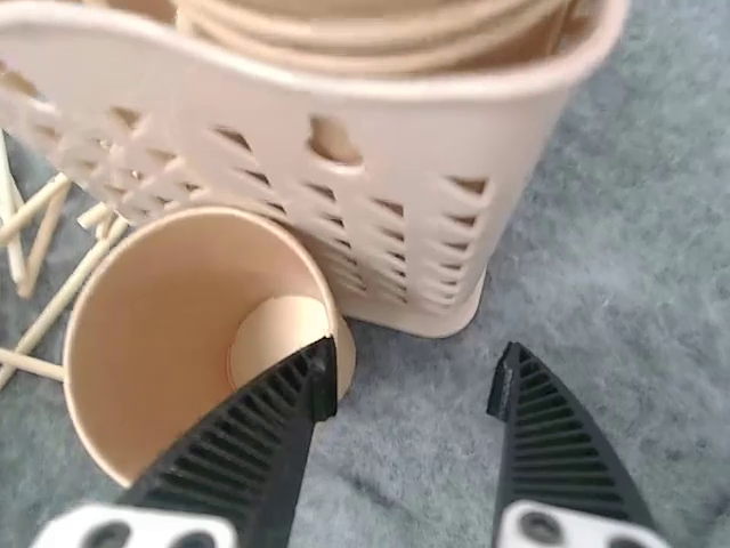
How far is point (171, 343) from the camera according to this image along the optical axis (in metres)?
0.186

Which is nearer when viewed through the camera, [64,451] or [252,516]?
[252,516]

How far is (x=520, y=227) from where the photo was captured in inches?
9.22

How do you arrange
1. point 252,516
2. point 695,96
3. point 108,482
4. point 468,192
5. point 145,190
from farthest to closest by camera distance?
point 695,96 > point 108,482 > point 145,190 > point 468,192 > point 252,516

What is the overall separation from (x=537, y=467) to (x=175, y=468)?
62 millimetres

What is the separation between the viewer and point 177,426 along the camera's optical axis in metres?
0.175

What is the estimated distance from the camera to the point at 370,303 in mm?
218

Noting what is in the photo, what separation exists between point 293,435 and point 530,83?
0.243ft

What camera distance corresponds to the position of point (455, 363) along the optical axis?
216mm

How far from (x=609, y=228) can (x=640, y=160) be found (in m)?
0.039

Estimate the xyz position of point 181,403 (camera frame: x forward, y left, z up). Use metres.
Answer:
(0.184, 0.069, -0.046)

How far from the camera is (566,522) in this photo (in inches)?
3.01

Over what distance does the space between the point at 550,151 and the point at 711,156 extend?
72 millimetres

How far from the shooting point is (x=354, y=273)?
18.2 cm

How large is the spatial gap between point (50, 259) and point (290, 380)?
0.640 feet

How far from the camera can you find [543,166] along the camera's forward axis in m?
0.244

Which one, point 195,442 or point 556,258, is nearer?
point 195,442

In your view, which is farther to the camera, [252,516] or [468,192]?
[468,192]

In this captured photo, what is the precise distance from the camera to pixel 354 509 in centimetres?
20.0

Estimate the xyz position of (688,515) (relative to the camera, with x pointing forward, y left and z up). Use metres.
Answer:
(0.190, -0.116, -0.089)

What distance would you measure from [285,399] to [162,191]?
0.273 feet

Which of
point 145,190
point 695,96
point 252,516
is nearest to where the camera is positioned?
point 252,516

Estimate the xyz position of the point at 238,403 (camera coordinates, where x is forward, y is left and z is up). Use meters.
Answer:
(0.101, 0.027, -0.025)
